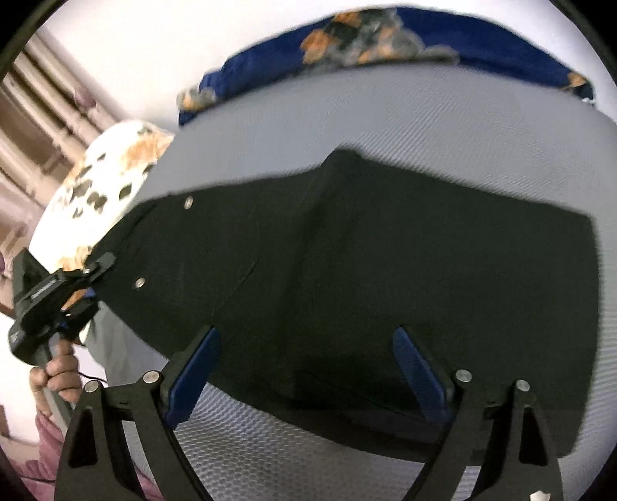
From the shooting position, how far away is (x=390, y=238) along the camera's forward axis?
174 mm

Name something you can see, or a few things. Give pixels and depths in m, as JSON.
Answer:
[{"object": "grey textured mattress", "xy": [424, 116], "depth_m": 0.224}]

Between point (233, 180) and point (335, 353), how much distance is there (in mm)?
255

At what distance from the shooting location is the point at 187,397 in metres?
0.071

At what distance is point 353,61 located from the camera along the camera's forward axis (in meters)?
0.324

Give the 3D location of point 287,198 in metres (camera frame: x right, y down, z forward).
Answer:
(-0.019, -0.060, 0.225)

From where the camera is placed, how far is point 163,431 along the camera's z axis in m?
0.044

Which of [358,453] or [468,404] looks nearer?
[468,404]

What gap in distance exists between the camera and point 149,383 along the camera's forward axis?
0.064 metres

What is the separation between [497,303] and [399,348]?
8.9cm

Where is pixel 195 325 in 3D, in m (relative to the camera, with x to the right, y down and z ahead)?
(-0.099, 0.057, 0.188)

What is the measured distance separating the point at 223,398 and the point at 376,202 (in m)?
0.215

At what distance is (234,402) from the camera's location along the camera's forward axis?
167mm

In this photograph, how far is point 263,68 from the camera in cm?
37.1

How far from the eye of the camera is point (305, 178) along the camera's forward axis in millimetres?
231

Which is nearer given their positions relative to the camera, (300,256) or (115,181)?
(300,256)

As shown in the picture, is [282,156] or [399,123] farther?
[282,156]

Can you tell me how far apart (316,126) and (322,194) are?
13.9 centimetres
